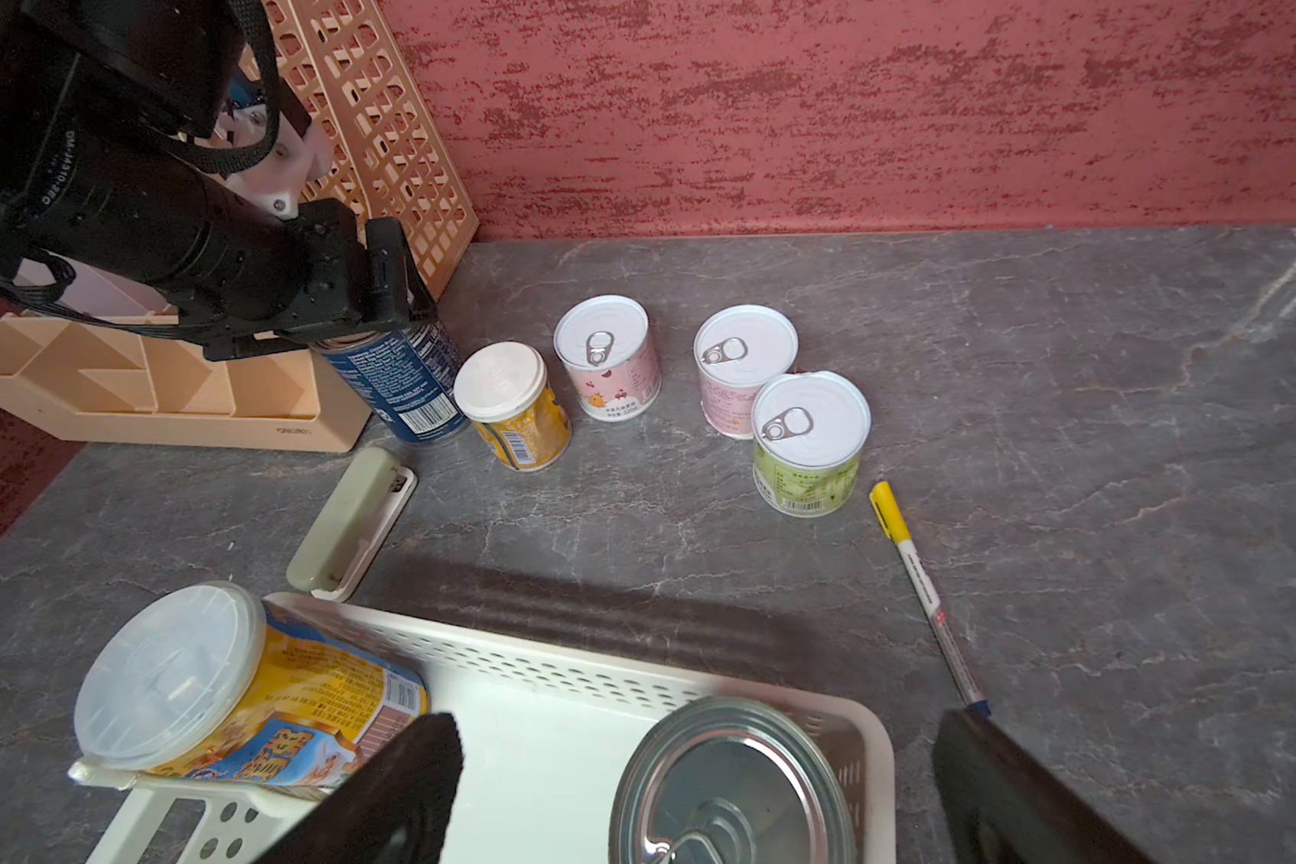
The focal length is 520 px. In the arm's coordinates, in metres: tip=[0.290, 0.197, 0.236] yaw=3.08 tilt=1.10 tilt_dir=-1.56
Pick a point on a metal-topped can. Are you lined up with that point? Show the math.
Metal-topped can: at (731, 820)
Going straight down, the gripper lands at: (739, 799)
Gap right in the picture: about -0.004 m
Gap up in the picture: about -0.006 m
Picture right, in the arm's axes = (cos(yaw), sin(yaw)) = (cos(3.08), sin(3.08)) = (-0.998, 0.062)
Picture up, in the arm's axes = (-sin(yaw), cos(yaw)) = (-0.062, -0.998)
Move = gap right * picture right + gap up * picture up = -0.004 * (-0.998, 0.062) + (-0.006) * (-0.062, -0.998) = (0.004, 0.006) m
Target = tip + move = (0.290, 0.197) + (0.004, 0.006) = (0.294, 0.203) m
Length of the move = sqrt(0.004^2 + 0.006^2) = 0.007 m
Lined up (within 0.02 m)? 0.007 < 0.02, so yes
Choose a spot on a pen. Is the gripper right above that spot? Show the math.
Pen: at (884, 502)
Going straight down, the gripper lands at: (739, 799)
Gap right in the picture: about 0.100 m
Gap up in the picture: about 0.166 m
Picture right, in the arm's axes = (cos(yaw), sin(yaw)) = (cos(3.08), sin(3.08)) = (-0.998, 0.062)
Picture up, in the arm's axes = (-sin(yaw), cos(yaw)) = (-0.062, -0.998)
Move = gap right * picture right + gap up * picture up = 0.100 * (-0.998, 0.062) + 0.166 * (-0.062, -0.998) = (-0.110, -0.159) m
Target = tip + move = (0.290, 0.197) + (-0.110, -0.159) = (0.180, 0.038) m
Length of the move = sqrt((-0.110)^2 + (-0.159)^2) = 0.193 m
Lined up (within 0.02 m)? 0.193 >= 0.02, so no
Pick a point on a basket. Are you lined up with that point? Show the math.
Basket: at (552, 709)
Going straight down, the gripper lands at: (739, 799)
Gap right in the picture: about -0.118 m
Gap up in the picture: about 0.051 m
Picture right, in the arm's axes = (cos(yaw), sin(yaw)) = (cos(3.08), sin(3.08)) = (-0.998, 0.062)
Picture up, in the arm's axes = (-sin(yaw), cos(yaw)) = (-0.062, -0.998)
Move = gap right * picture right + gap up * picture up = -0.118 * (-0.998, 0.062) + 0.051 * (-0.062, -0.998) = (0.115, -0.058) m
Target = tip + move = (0.290, 0.197) + (0.115, -0.058) = (0.405, 0.139) m
Length of the move = sqrt(0.115^2 + (-0.058)^2) = 0.129 m
Lined up (within 0.02 m)? 0.129 >= 0.02, so no
